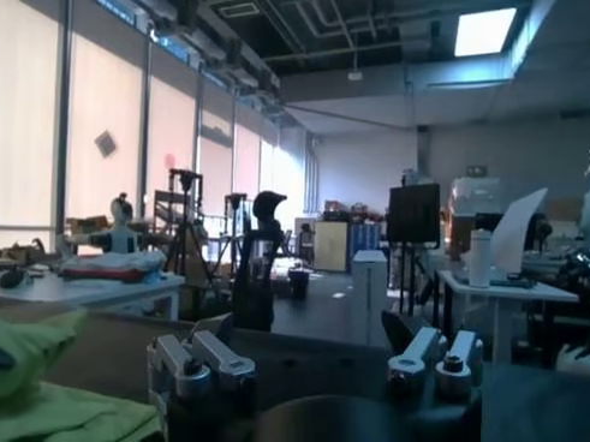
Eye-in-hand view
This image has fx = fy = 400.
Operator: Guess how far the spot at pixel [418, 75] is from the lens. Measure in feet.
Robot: 21.5 feet
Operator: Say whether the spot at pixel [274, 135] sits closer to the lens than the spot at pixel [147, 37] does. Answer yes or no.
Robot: No
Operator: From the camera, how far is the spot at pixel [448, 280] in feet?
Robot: 5.2 feet
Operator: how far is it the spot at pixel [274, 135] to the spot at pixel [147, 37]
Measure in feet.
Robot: 10.0 feet
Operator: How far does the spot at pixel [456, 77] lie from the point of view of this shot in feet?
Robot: 20.8 feet
